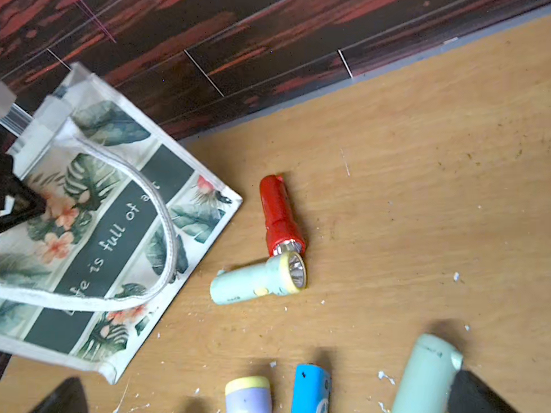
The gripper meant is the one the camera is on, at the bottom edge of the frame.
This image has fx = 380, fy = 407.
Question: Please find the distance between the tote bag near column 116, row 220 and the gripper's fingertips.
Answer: It measures 0.402 meters.

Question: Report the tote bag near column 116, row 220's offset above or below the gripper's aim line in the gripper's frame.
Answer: Move the gripper 0.158 meters down.

